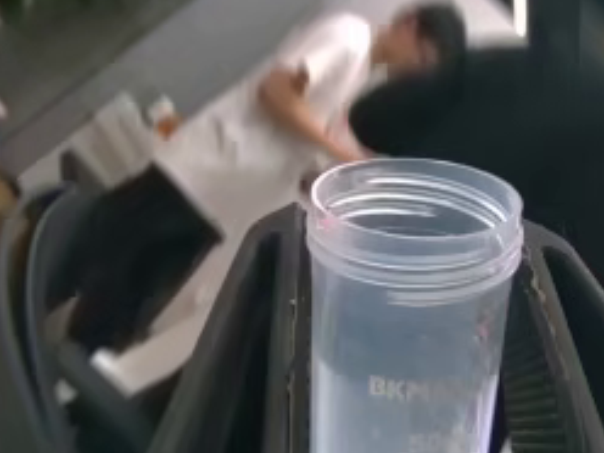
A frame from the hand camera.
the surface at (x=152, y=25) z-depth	322.7 cm
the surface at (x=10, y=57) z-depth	333.5 cm
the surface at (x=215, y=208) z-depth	222.5 cm
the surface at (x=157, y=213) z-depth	214.8 cm
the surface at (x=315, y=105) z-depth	220.6 cm
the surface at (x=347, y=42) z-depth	223.9 cm
